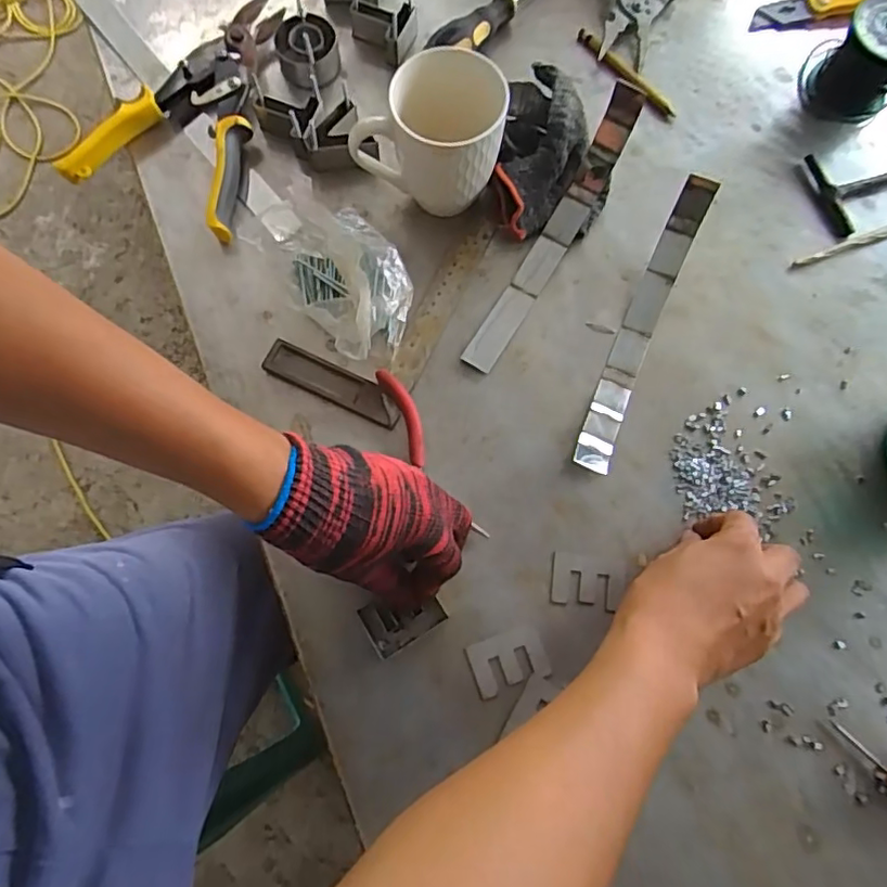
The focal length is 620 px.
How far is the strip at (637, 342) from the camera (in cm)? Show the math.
Endpoints: (699, 177), (586, 471)
Real size ≈ 24.5 cm
Apparent size = √((699 − 586)² + (471 − 177)²) = 315 px
Distance from the camera = focal length × real size / apparent size = 620 × 24.5 / 315 = 48.2 cm
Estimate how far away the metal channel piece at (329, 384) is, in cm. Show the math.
Endpoints: (267, 352), (397, 413)
Real size ≈ 11.2 cm
Apparent size = √((397 − 267)² + (413 − 352)²) = 144 px
Distance from the camera = focal length × real size / apparent size = 620 × 11.2 / 144 = 48.2 cm
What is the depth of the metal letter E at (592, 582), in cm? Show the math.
Endpoints: (550, 575), (625, 586)
Real size ≈ 5.6 cm
Apparent size = √((625 − 550)² + (586 − 575)²) = 76 px
Distance from the camera = focal length × real size / apparent size = 620 × 5.6 / 76 = 45.7 cm
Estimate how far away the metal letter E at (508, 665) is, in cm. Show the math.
Endpoints: (472, 675), (544, 648)
Real size ≈ 5.5 cm
Apparent size = √((544 − 472)² + (675 − 648)²) = 77 px
Distance from the camera = focal length × real size / apparent size = 620 × 5.5 / 77 = 44.3 cm
